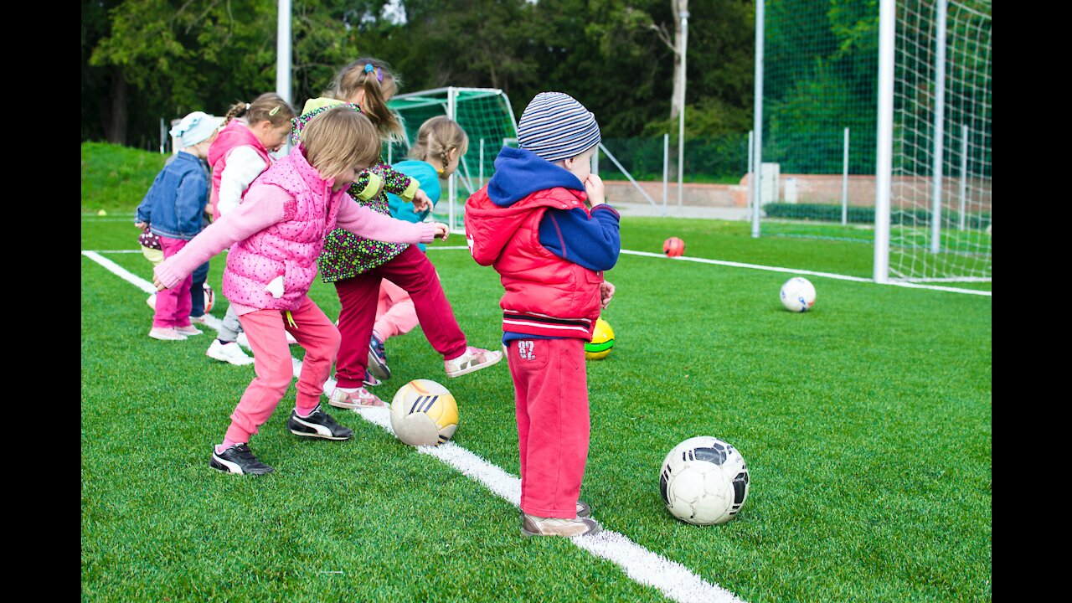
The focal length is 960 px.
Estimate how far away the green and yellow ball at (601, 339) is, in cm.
626.2
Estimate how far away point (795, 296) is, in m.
8.438
